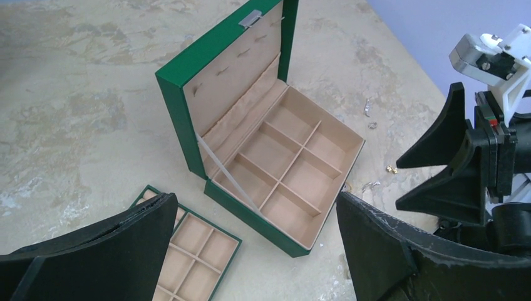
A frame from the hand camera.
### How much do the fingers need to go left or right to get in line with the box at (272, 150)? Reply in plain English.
For the fingers to line up with the box at (272, 150), the hand should shift 0.012 m right.

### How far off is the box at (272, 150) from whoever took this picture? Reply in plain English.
The range from the camera to the box at (272, 150) is 0.472 m.

